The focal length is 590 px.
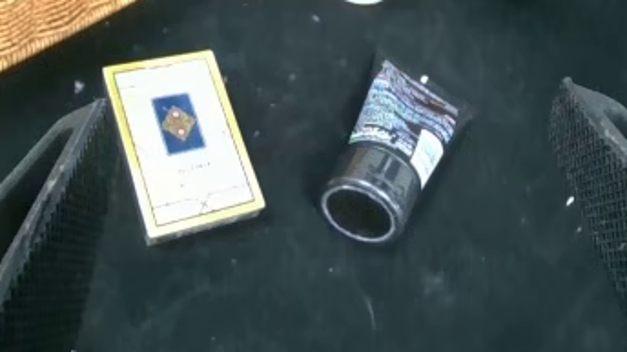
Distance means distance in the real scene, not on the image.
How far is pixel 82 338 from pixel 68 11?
6.62 inches

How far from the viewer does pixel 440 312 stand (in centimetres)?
32.9

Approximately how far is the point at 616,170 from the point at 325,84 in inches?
10.44

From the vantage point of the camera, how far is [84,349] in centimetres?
27.2

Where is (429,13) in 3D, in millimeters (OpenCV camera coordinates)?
(81, -114, 409)

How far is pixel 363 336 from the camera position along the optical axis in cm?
30.9

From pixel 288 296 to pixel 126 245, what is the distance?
86 millimetres

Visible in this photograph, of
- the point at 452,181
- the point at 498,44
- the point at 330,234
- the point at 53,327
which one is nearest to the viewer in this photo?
the point at 53,327

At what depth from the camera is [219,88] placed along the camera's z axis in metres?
0.322

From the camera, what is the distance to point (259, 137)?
0.332 metres

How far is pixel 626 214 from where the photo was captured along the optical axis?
0.103 metres

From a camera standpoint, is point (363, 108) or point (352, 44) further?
point (352, 44)

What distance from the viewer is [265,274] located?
0.310 metres

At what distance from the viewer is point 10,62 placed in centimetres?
30.4

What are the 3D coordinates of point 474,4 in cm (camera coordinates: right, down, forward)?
(11.8, -12.5, 42.7)

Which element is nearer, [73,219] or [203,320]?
[73,219]

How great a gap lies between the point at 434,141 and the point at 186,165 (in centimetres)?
14.1

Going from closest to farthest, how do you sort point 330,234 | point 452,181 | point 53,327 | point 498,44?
point 53,327
point 330,234
point 452,181
point 498,44

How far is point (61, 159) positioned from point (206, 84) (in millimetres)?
232

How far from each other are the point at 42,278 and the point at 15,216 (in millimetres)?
10

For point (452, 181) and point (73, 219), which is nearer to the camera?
point (73, 219)

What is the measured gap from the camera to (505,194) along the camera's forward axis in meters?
0.375

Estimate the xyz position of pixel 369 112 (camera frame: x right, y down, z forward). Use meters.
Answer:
(0.031, -0.036, 0.333)
